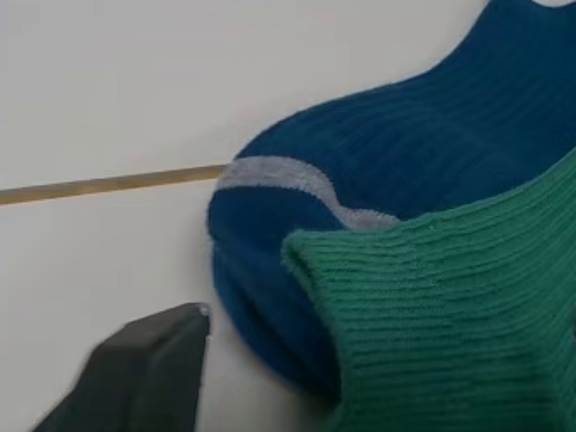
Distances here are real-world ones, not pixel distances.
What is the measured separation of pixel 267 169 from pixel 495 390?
0.192ft

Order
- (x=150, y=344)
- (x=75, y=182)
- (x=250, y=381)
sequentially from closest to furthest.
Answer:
(x=150, y=344) → (x=250, y=381) → (x=75, y=182)

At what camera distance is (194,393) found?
0.092 meters

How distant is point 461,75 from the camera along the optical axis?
8.02 inches

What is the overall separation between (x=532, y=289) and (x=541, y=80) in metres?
0.114

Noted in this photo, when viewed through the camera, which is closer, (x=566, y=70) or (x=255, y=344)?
(x=255, y=344)

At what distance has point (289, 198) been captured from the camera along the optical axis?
0.406 ft

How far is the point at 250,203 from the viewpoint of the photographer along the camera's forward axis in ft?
0.404

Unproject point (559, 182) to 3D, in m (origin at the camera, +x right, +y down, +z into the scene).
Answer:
(0.057, -0.007, 0.136)

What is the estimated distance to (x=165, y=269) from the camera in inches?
5.38

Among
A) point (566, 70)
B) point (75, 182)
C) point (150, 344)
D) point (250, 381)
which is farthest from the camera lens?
point (566, 70)

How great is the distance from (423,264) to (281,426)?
36 millimetres

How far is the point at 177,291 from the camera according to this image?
0.433 feet

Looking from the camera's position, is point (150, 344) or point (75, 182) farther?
point (75, 182)

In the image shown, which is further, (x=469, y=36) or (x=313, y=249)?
(x=469, y=36)

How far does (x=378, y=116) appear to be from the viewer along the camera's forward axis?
0.164m

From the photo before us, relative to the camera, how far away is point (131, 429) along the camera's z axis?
0.067m

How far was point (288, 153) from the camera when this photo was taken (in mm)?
144

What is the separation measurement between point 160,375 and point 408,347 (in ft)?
0.141

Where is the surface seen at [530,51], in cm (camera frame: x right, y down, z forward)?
(8.1, -5.4, 22.0)

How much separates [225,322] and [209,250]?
20 mm

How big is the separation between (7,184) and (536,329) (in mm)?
119

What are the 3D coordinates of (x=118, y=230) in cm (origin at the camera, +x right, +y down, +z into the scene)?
(-3.6, 0.3, 14.4)
